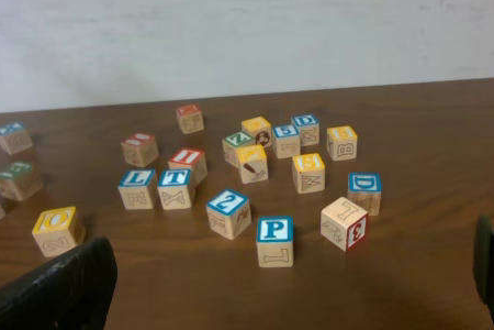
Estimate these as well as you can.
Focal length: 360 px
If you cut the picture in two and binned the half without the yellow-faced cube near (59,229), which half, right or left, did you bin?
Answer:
right
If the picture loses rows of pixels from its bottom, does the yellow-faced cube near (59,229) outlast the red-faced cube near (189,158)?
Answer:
no
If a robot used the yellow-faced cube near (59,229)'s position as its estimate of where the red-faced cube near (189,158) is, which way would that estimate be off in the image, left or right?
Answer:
left
